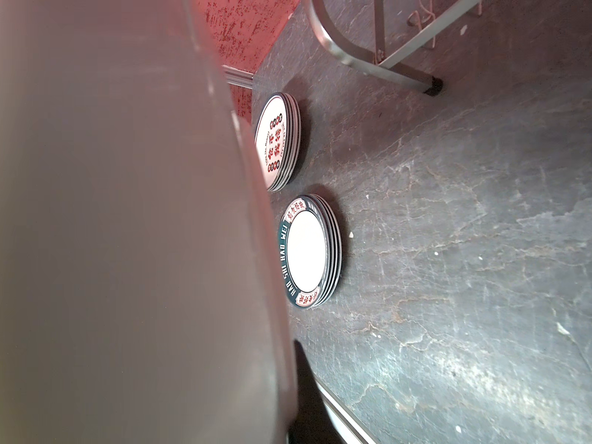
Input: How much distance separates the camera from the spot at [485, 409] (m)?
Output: 0.23
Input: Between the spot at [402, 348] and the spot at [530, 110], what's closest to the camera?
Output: spot at [530, 110]
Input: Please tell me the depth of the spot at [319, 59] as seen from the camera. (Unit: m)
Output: 0.47
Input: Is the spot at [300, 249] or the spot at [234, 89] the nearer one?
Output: spot at [300, 249]
